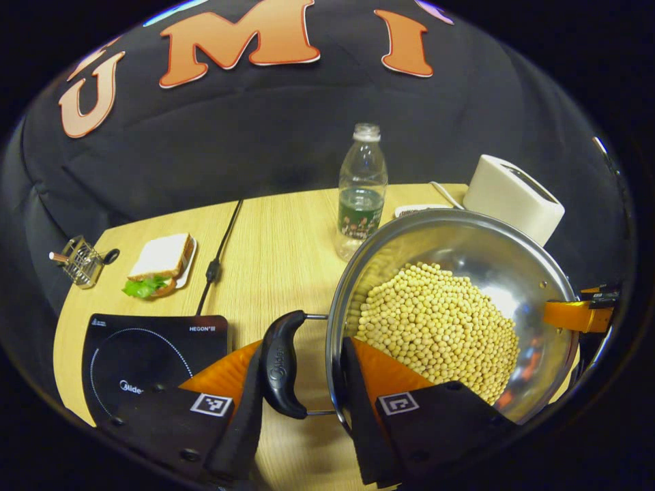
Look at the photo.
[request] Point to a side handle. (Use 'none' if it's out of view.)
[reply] [282, 365]
